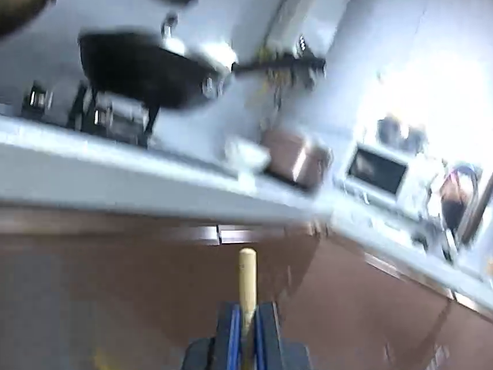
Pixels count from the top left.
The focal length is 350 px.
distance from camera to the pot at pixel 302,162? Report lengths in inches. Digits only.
55.1
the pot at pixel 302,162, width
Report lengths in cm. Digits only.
19.7
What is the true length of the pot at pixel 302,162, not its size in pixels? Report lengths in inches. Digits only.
11.7
